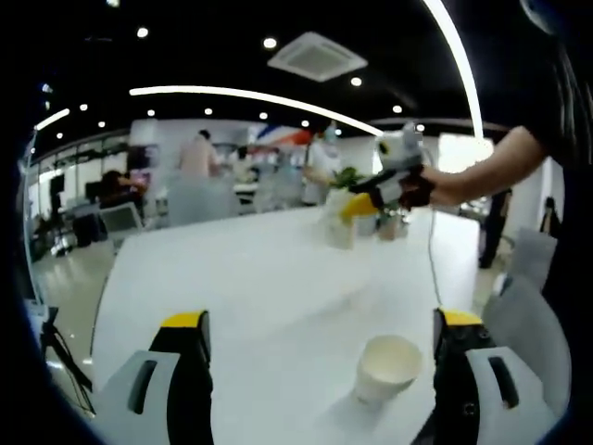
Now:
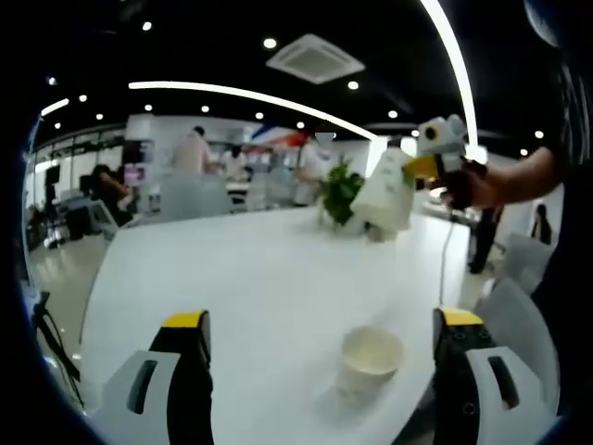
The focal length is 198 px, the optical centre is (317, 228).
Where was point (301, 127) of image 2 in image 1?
[306, 125]
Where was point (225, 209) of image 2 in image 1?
[233, 210]
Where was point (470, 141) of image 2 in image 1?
[475, 134]
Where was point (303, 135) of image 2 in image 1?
[309, 134]
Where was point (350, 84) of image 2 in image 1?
[353, 81]
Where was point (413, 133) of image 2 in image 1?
[417, 127]
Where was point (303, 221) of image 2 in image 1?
[311, 221]
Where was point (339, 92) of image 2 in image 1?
[342, 89]
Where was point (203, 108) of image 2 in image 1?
[206, 111]
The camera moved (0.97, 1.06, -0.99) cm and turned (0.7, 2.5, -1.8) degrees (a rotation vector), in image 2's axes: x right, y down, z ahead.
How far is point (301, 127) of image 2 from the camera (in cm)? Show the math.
Same point in image 1: (306, 125)
Lens distortion: too large to triangulate
Depth by eye: about 555.8 cm
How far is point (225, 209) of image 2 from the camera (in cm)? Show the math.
Same point in image 1: (233, 210)
Lens distortion: too large to triangulate
Depth by eye: about 114.8 cm
